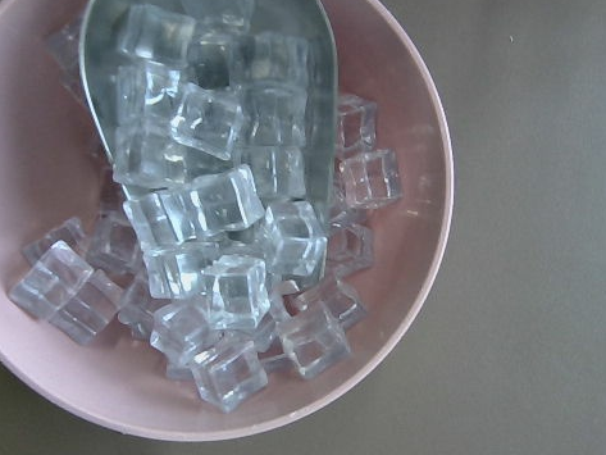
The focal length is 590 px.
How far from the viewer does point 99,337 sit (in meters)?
0.27

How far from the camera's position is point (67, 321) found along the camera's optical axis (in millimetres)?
256

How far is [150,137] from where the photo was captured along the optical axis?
23.5 centimetres

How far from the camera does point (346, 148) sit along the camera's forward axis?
0.917 feet

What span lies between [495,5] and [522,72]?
0.04 meters

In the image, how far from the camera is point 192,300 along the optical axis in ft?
0.80

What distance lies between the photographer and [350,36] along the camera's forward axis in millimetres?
255

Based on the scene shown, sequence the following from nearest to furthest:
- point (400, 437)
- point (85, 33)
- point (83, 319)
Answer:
point (85, 33) → point (83, 319) → point (400, 437)

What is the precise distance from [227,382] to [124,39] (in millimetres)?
144

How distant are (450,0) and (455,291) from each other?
0.16 m

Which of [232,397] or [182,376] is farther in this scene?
[182,376]

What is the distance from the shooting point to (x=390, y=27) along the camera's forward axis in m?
0.23

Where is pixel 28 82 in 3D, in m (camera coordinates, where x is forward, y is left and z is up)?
(0.257, 0.117, 0.062)

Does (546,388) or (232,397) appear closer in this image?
(232,397)

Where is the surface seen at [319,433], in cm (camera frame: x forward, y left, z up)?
(32.3, -0.9, -11.4)

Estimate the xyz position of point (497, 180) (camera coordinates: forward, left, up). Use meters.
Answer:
(0.333, -0.109, 0.027)

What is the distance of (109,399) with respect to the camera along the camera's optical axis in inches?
9.31

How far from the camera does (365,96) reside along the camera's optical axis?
0.28m

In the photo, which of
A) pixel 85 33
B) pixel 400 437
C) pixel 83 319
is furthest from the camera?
pixel 400 437

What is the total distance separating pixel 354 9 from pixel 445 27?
11.4 cm

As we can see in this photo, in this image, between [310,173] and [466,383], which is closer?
[310,173]

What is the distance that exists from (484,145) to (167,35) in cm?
18.7

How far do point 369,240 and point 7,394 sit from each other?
0.684 feet
